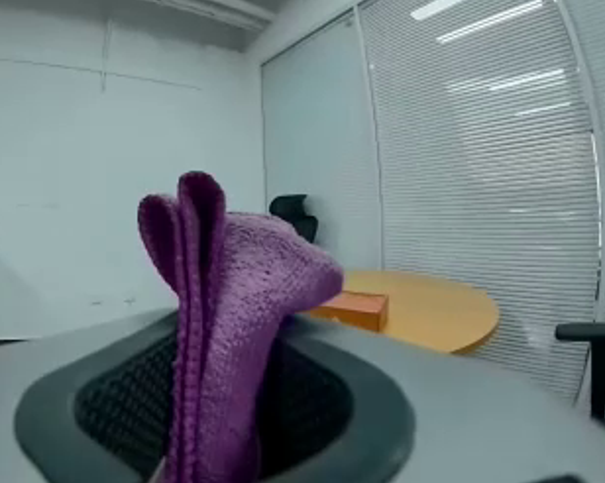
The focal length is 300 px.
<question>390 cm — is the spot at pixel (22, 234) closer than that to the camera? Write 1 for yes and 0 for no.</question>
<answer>1</answer>
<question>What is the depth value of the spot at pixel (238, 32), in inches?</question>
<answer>about 99.3 in</answer>
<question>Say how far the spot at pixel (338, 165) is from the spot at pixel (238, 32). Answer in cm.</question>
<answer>about 190.3 cm</answer>
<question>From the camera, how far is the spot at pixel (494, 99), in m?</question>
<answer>about 1.272 m</answer>
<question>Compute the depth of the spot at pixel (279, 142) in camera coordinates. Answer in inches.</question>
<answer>about 95.8 in</answer>
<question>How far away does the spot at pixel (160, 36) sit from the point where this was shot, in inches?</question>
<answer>about 78.7 in</answer>
